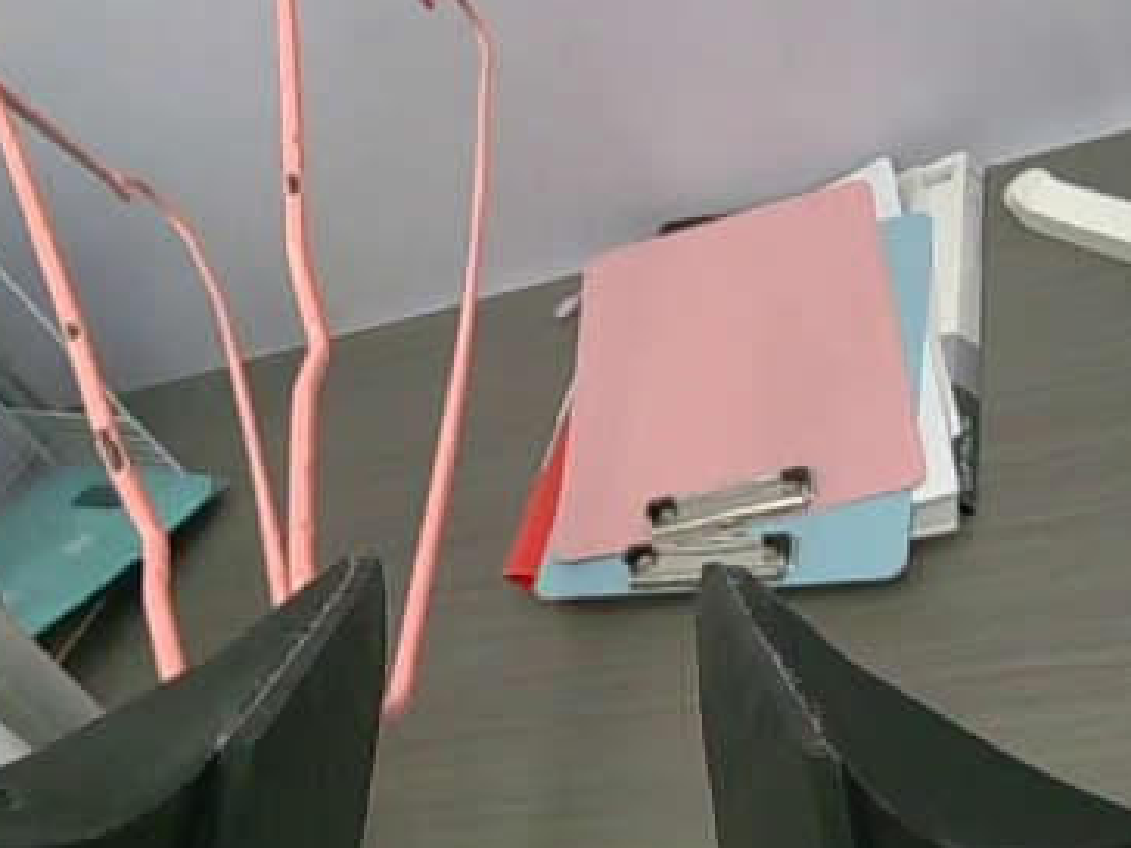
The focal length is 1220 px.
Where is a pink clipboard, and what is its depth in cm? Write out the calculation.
Pixel: (744, 355)
Edges: (576, 401), (895, 332)
Span in the image = √((895 − 576)² + (401 − 332)²) = 326 px
Real span ≈ 21.4 cm
Depth = focal length × real span / span in the image = 1220 × 21.4 / 326 = 80.1 cm
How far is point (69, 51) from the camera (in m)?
0.92
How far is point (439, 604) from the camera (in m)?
0.78
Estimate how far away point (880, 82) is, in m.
0.84
